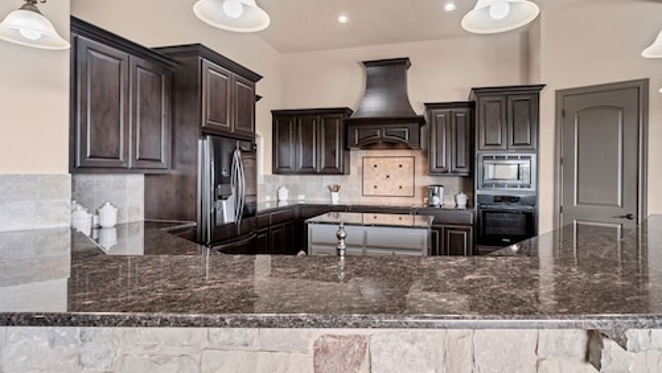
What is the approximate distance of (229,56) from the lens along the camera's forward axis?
4856 mm

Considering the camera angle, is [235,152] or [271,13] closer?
[235,152]

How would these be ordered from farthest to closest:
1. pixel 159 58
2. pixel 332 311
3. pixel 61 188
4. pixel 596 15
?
pixel 596 15 → pixel 159 58 → pixel 61 188 → pixel 332 311

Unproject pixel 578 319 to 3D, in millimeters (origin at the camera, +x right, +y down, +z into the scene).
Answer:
(466, 250, 689)

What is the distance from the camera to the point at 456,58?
5.34 metres

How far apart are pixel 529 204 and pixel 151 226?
13.3 ft

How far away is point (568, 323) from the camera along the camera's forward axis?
2.26 feet

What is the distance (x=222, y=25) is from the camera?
2.10m

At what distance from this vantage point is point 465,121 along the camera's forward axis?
4.95 metres

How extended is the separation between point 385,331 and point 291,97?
5730 millimetres

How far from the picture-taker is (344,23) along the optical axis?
16.3ft

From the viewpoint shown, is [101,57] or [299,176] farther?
[299,176]

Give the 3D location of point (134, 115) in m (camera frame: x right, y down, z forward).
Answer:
(-1.51, -0.55, 3.04)

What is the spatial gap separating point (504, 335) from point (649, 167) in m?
4.01

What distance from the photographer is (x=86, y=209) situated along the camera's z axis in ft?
9.90

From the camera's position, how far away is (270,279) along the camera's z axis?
966 mm

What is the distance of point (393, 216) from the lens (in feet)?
13.5

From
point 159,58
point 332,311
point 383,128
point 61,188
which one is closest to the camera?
point 332,311

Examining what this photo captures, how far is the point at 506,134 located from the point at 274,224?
3.06 meters

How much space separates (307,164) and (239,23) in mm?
3710

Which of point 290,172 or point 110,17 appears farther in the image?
point 290,172

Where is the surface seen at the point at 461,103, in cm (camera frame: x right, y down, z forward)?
(176, -110, 494)

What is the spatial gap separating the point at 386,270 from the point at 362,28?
4.74 metres
